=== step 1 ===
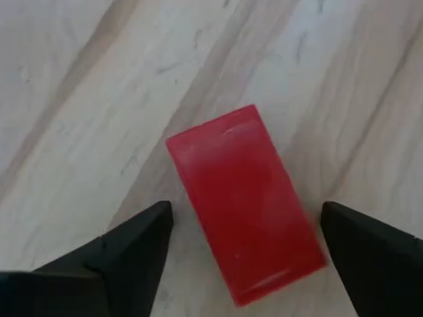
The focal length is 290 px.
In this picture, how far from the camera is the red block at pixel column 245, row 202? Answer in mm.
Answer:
around 94 millimetres
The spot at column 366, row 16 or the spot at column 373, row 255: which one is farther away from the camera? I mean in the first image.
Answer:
the spot at column 366, row 16
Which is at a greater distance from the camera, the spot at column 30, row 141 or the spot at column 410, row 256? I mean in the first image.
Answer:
the spot at column 30, row 141
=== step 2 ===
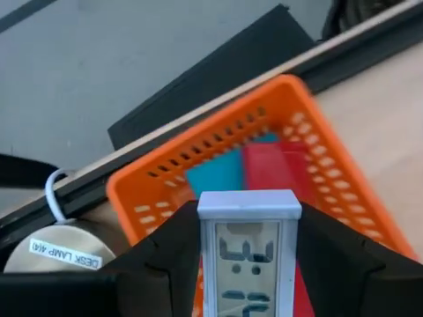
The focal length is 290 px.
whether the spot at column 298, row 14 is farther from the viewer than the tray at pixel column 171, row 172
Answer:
yes
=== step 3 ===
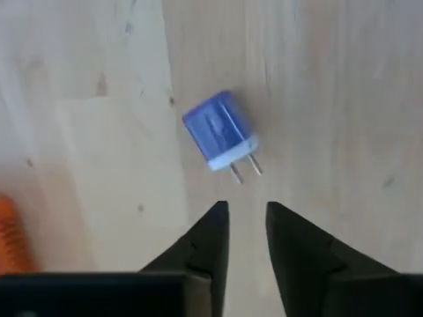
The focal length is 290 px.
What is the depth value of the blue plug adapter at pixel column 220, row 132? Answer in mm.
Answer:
around 151 millimetres
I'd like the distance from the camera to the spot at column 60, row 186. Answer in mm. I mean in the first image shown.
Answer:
around 113 millimetres
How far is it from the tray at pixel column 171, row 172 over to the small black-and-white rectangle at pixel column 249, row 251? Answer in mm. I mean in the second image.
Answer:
around 82 millimetres
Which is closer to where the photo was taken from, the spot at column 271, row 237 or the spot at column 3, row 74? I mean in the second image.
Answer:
the spot at column 271, row 237
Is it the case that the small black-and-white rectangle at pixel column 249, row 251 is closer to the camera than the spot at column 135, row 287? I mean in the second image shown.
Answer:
no
